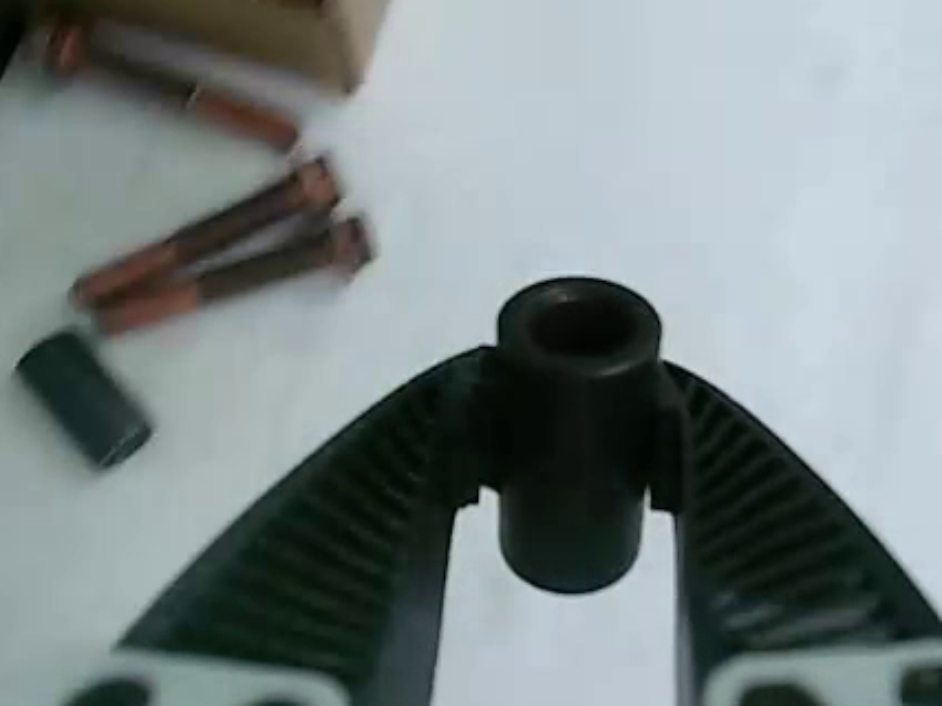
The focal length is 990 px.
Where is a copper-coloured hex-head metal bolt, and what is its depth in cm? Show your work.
Pixel: (307, 188)
Opposite edges: (74, 295), (336, 179)
Span in the image = √((336 - 74)² + (295 - 179)²) = 287 px
Real span ≈ 7.4 cm
Depth = focal length × real span / span in the image = 990 × 7.4 / 287 = 25.5 cm
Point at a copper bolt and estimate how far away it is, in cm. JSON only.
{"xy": [71, 56], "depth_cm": 27.0}
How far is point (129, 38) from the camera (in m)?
0.28
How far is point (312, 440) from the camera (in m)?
0.27
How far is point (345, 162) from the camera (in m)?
0.29
